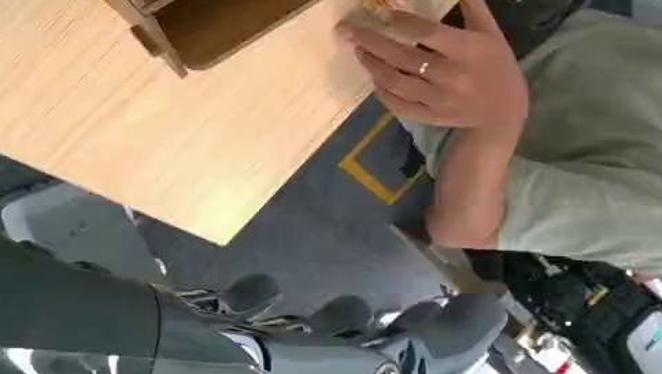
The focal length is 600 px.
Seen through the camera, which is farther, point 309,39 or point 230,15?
point 309,39

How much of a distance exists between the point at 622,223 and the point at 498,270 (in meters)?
1.410

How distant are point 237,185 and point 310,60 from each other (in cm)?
13.8

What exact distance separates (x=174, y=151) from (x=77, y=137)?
0.281 feet

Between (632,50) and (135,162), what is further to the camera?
(632,50)

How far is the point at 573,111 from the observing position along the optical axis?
31.12 inches

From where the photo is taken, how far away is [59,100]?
1.251ft

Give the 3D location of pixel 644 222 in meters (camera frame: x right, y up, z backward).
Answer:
(0.363, -0.041, -0.671)

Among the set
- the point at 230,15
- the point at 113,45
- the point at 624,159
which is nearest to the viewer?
the point at 230,15

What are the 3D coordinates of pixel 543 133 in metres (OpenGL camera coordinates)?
(0.298, 0.075, -0.817)

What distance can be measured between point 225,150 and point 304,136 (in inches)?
3.59

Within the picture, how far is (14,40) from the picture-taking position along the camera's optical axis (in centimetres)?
33.6

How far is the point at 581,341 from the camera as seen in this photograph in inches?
72.96

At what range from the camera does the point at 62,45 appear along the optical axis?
356mm

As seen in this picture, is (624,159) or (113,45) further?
(624,159)

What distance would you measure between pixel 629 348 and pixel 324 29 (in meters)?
1.628

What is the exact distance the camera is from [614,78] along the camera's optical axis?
2.529 feet

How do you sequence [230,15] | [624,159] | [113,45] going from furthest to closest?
1. [624,159]
2. [113,45]
3. [230,15]

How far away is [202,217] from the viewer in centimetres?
56.1

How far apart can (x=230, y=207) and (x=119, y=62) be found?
21.9 cm

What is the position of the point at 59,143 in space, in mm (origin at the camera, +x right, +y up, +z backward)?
(-182, 30, -405)

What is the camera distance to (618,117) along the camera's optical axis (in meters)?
0.749

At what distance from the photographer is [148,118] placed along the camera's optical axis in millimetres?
439
